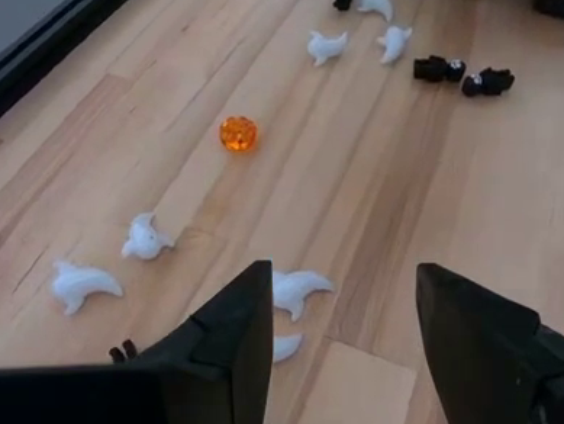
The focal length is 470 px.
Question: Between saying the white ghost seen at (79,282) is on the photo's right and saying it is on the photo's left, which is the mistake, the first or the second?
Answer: the first

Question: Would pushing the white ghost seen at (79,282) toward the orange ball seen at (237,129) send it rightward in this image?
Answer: yes

